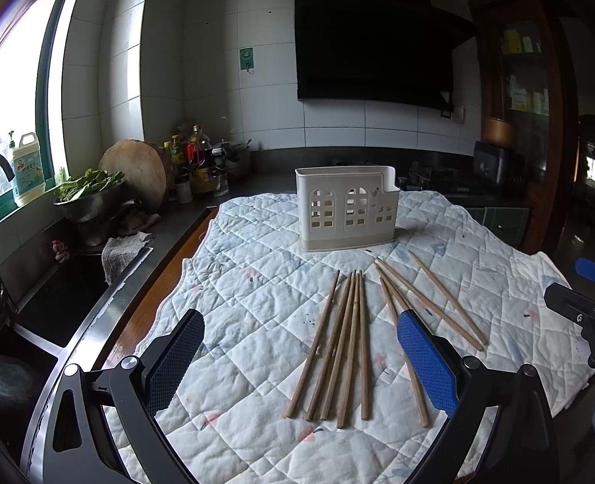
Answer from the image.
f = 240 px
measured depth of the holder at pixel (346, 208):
41 cm
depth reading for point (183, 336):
8 cm
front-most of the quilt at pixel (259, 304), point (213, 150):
the quilt at pixel (259, 304)
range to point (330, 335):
27 cm
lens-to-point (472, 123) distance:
110 cm
